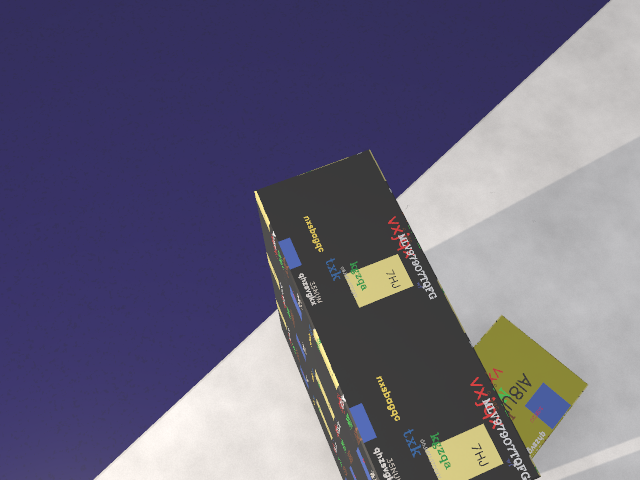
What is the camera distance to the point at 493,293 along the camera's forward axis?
50.9 centimetres

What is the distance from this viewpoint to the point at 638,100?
58.4 cm

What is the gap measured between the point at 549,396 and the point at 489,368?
0.044m

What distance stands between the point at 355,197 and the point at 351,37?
49.12 inches

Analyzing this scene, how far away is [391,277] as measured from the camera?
0.280 m

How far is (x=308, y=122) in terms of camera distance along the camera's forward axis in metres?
1.370

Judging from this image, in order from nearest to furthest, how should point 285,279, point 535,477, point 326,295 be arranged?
point 535,477 < point 326,295 < point 285,279

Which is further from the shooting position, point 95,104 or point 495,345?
point 95,104

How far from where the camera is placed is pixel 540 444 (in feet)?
1.424

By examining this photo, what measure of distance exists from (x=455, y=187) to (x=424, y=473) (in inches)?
13.27

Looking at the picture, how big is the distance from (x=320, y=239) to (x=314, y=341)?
4.5 centimetres

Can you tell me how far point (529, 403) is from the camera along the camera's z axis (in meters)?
0.445

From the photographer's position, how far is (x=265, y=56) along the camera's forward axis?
56.80 inches

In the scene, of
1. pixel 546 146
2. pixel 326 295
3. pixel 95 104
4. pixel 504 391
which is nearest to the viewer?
pixel 326 295

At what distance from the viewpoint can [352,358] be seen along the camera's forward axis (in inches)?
10.46

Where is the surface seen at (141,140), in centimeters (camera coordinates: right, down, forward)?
(-37.1, -20.7, 135.3)

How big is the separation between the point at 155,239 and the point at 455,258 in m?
0.853

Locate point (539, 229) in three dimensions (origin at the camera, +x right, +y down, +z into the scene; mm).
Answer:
(179, -9, 531)

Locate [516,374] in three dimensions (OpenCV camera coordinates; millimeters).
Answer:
(137, 94, 453)

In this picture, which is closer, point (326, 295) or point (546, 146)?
point (326, 295)

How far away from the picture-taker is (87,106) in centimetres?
138.9

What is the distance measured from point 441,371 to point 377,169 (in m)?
0.097

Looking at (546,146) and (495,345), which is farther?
(546,146)
